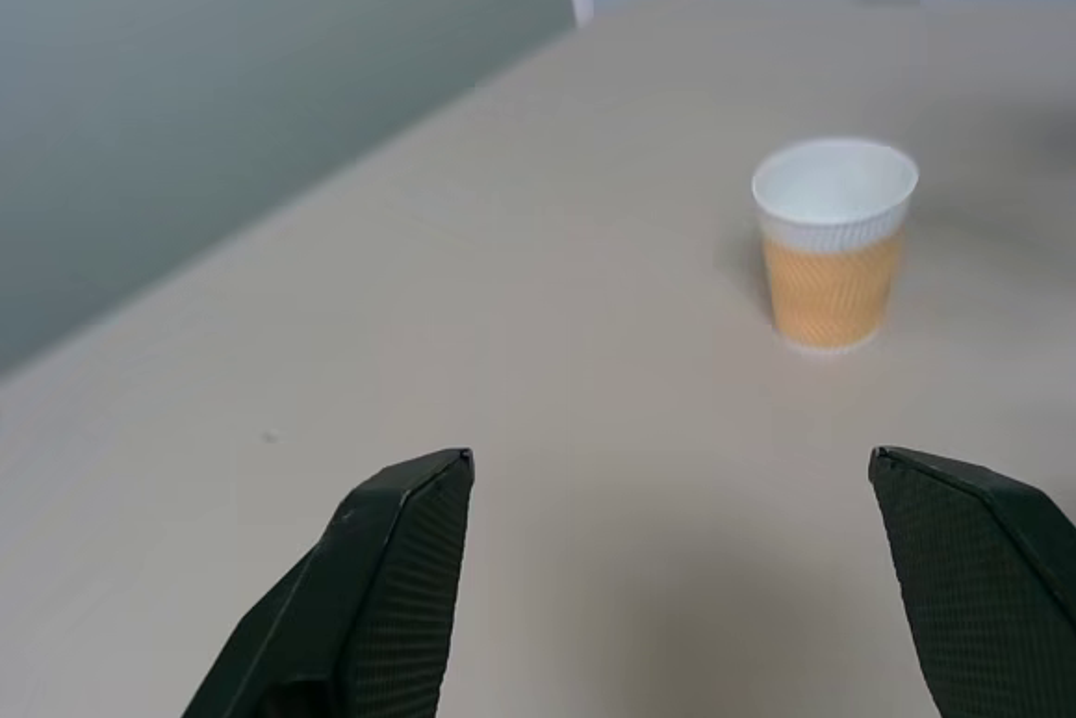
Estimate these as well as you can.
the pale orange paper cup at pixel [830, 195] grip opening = 0.063 m.
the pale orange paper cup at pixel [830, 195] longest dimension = 0.102 m.
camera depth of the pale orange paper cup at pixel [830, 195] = 0.352 m.
